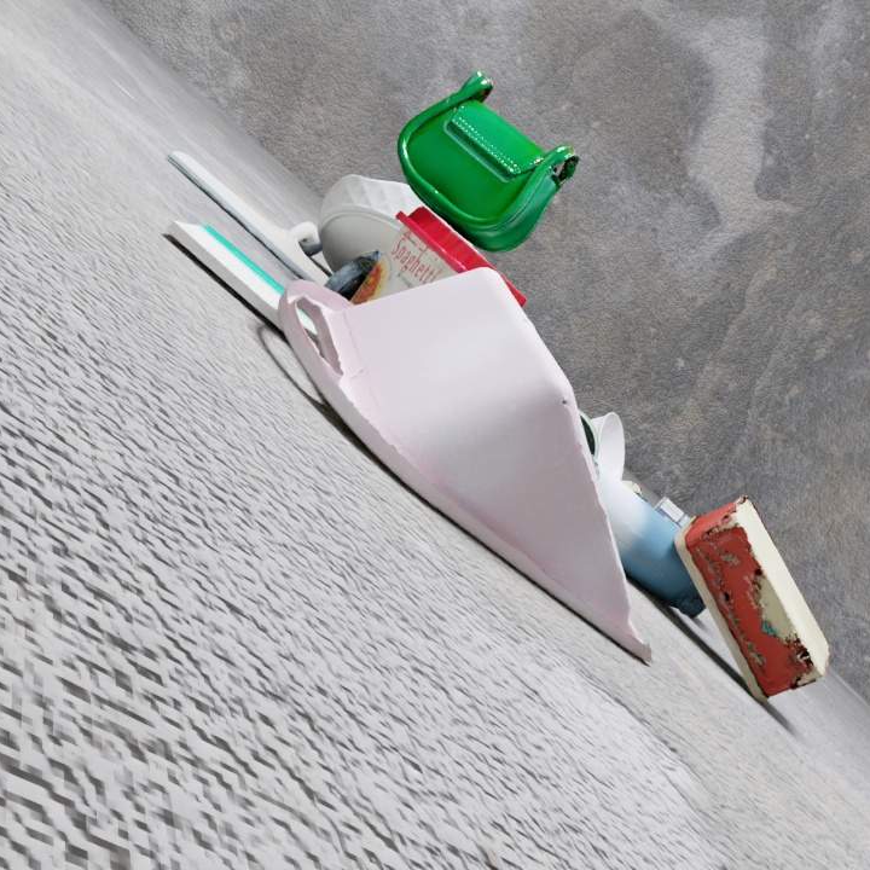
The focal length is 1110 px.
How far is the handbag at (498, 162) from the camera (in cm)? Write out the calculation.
Edge pixels: (409, 120), (537, 225)
Real size: about 14.0 cm
Size in pixels = sqrt((537 - 409)^2 + (225 - 120)^2) = 166 px
Distance from the camera = focal length * real size / size in pixels = 1110 * 14.0 / 166 = 93.6 cm
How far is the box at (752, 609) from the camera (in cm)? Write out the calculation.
Edge pixels: (706, 513), (800, 687)
Real size: about 17.8 cm
Size in pixels = sqrt((800 - 706)^2 + (687 - 513)^2) = 198 px
Distance from the camera = focal length * real size / size in pixels = 1110 * 17.8 / 198 = 99.8 cm
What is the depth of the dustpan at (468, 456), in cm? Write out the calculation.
Edge pixels: (383, 298), (647, 662)
Real size: about 28.4 cm
Size in pixels = sqrt((647 - 383)^2 + (662 - 298)^2) = 450 px
Distance from the camera = focal length * real size / size in pixels = 1110 * 28.4 / 450 = 70.1 cm
